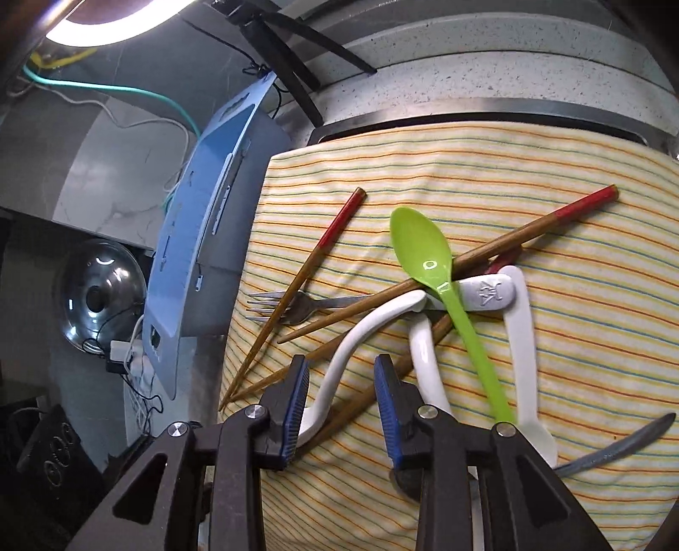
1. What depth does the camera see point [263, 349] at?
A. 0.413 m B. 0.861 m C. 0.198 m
C.
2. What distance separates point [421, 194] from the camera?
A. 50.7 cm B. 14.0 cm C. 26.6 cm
B.
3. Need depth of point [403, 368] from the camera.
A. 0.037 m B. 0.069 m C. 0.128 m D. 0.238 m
C.
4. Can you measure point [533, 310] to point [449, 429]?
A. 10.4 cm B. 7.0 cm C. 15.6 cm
B.
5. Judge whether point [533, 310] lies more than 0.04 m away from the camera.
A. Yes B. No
A.
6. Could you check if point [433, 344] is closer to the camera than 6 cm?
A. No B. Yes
A.
